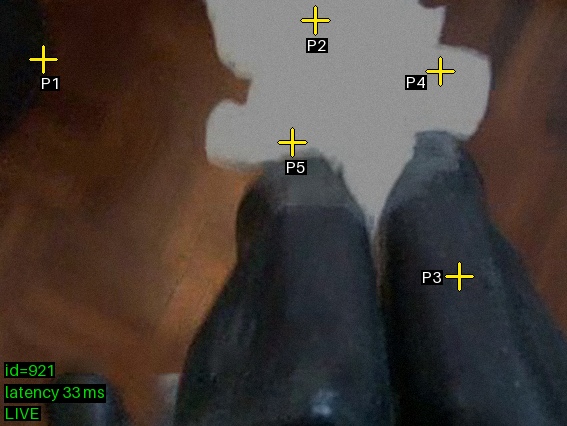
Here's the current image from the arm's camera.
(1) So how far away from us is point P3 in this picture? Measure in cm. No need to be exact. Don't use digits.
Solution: six centimetres
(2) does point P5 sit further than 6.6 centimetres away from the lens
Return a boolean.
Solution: true
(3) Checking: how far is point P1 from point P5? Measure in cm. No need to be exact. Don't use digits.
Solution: sixty-six centimetres
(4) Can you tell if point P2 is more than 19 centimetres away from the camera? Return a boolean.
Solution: false
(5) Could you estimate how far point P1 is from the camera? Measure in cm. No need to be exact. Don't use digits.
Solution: sixty-nine centimetres
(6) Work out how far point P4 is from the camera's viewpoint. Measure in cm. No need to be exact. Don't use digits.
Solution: ten centimetres
